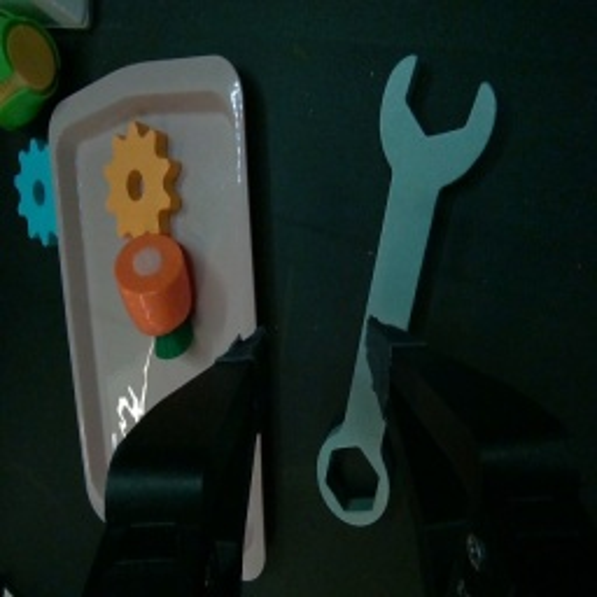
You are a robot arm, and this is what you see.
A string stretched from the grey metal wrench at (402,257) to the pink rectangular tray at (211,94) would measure 10.4 centimetres.
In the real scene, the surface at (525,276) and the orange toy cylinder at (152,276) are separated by 16.2 centimetres, point to point.
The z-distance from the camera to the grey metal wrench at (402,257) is 14.4 centimetres.
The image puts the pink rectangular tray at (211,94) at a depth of 17.0 centimetres.
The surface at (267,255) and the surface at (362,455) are 8.2 centimetres apart.
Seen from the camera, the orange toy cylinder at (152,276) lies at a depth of 18.0 centimetres.
